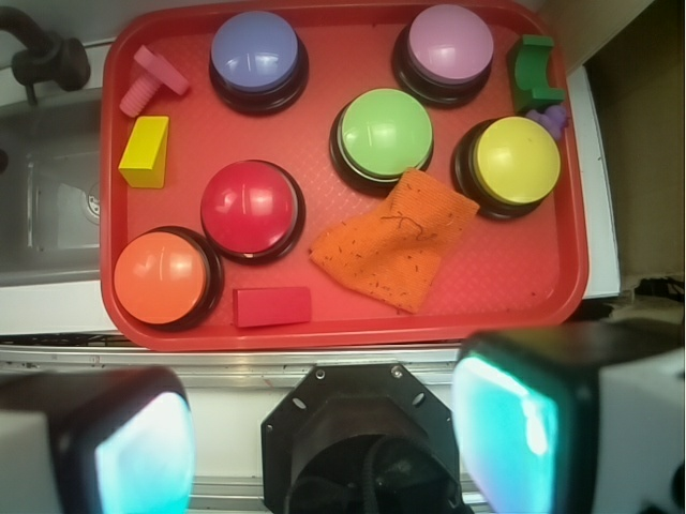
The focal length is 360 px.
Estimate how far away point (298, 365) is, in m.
0.288
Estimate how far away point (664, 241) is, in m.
0.272
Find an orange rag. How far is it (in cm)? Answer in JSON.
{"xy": [397, 240], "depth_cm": 26.8}
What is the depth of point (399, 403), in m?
0.273
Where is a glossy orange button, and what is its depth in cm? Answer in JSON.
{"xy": [161, 277], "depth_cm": 26.9}
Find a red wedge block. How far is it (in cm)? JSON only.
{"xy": [273, 306], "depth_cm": 28.9}
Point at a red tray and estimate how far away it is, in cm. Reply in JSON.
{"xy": [557, 284], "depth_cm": 29.8}
